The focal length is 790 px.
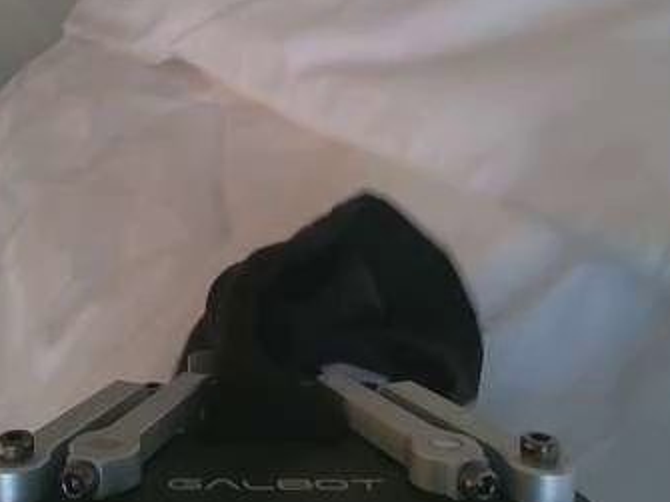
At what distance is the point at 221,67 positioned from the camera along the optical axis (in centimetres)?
62.1

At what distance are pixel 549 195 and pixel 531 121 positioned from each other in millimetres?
29

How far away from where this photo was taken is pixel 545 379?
0.274 meters

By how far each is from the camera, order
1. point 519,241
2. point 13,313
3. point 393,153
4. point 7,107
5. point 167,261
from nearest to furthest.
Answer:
point 519,241 → point 393,153 → point 167,261 → point 13,313 → point 7,107

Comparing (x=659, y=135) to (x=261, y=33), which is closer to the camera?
(x=659, y=135)

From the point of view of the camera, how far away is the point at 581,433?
0.254 meters

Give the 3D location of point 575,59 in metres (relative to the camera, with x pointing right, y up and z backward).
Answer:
(0.084, 0.068, -0.288)

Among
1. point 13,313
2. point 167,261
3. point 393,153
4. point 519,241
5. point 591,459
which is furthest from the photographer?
point 13,313

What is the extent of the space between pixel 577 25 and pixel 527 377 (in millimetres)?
127

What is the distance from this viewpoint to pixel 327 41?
43.1cm

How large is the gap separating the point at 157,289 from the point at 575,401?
26.7 centimetres

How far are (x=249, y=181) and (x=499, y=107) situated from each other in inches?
9.79

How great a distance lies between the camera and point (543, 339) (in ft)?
0.939

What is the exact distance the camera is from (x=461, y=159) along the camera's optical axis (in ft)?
1.076

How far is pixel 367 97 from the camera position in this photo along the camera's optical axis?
39.2cm

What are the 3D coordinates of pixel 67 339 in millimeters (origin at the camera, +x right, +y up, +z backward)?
(-169, -56, -483)

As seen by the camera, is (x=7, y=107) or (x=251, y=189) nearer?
(x=251, y=189)

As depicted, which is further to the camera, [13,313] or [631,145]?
[13,313]

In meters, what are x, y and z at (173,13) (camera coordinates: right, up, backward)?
(-0.154, 0.228, -0.724)

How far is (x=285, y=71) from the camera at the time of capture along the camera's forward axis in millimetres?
477

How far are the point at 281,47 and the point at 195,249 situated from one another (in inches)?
5.29

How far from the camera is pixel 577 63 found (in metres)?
0.287
